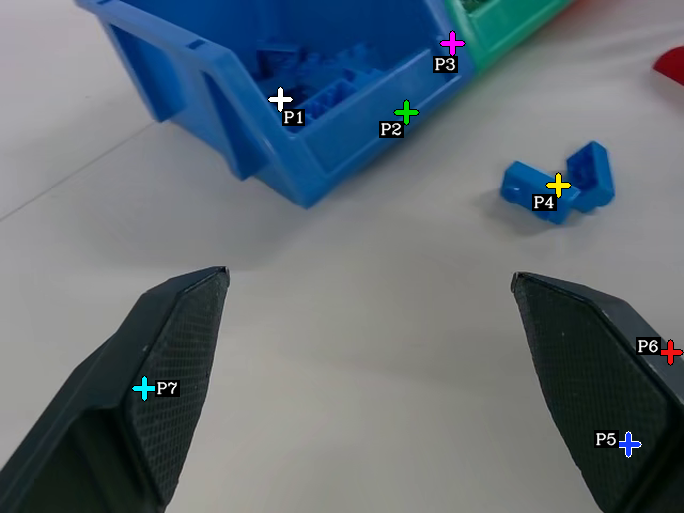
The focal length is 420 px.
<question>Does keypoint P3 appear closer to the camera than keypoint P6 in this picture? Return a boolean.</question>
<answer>false</answer>
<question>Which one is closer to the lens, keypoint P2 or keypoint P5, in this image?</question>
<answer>keypoint P5</answer>
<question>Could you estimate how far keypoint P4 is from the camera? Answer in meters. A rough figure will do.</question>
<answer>0.18 metres</answer>
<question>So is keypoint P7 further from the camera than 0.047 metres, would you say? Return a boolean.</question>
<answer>true</answer>
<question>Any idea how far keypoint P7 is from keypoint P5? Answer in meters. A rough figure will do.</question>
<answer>0.07 metres</answer>
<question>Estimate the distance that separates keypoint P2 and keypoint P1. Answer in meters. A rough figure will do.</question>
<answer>0.09 metres</answer>
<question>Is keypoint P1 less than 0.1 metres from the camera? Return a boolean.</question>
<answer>false</answer>
